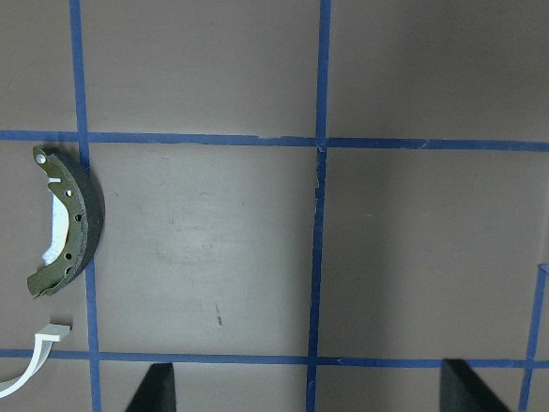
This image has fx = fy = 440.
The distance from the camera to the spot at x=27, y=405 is 484 millimeters.
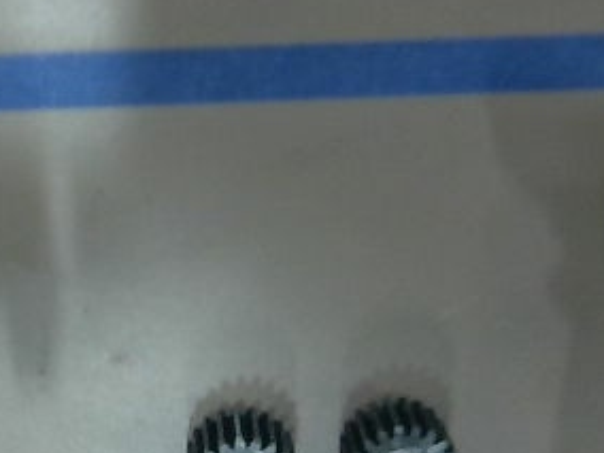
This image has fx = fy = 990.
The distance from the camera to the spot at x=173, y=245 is 180 millimeters.
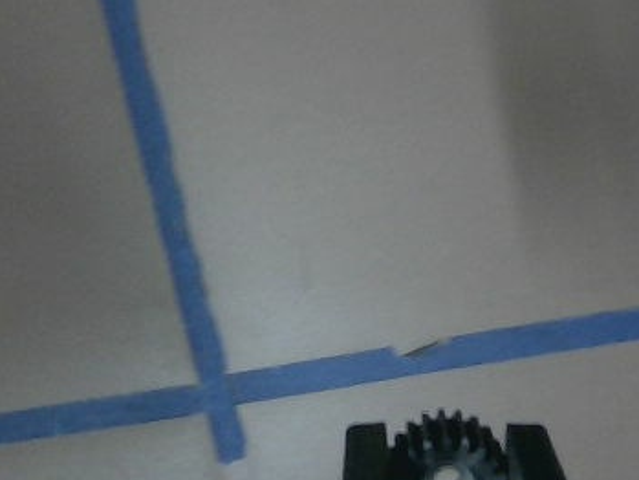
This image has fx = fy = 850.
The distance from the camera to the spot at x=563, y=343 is 243 millimeters.
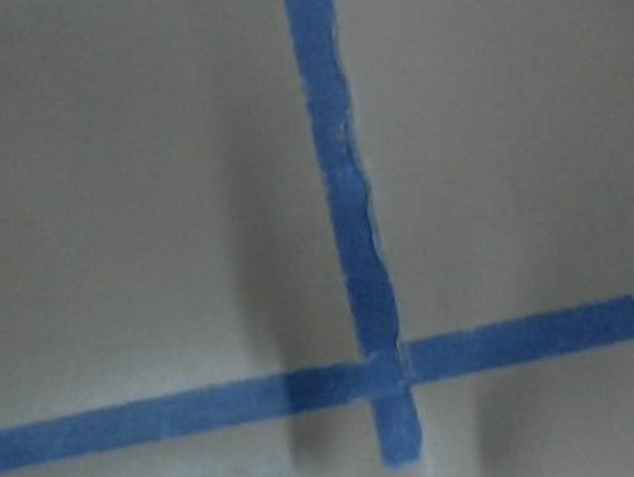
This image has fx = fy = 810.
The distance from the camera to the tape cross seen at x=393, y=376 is 179 millimeters.
